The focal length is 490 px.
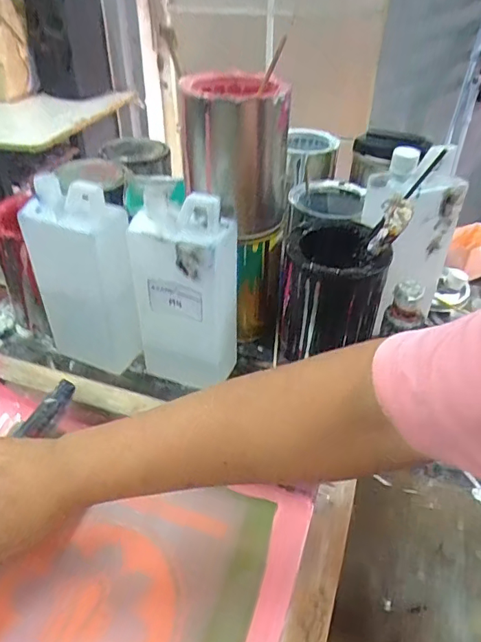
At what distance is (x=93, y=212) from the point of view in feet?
1.55

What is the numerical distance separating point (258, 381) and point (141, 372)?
281mm

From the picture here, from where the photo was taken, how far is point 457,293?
688 millimetres

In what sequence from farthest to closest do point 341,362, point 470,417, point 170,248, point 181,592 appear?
point 170,248 → point 181,592 → point 341,362 → point 470,417

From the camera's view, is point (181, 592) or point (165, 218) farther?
point (165, 218)

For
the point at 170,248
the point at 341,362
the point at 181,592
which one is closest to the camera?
the point at 341,362

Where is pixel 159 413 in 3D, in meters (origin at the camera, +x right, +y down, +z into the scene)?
(-0.057, 0.065, 0.343)

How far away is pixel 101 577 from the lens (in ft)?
1.28

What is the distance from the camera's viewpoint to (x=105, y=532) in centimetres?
41.6

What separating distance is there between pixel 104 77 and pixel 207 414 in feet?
6.16

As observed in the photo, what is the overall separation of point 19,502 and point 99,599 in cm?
11.3

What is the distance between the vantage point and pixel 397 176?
504 millimetres

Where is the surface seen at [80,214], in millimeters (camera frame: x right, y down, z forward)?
(-155, -103, 473)

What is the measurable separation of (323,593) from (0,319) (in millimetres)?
523

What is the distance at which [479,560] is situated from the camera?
0.42 meters

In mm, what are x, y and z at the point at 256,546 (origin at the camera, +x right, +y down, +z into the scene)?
(13, 188, 407)

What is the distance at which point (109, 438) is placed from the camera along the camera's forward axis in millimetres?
339

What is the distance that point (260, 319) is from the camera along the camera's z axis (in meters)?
0.61

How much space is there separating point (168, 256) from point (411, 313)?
262 mm

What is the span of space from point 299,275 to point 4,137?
1288 millimetres

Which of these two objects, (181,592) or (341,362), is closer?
(341,362)

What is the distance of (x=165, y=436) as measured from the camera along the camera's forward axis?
335 millimetres
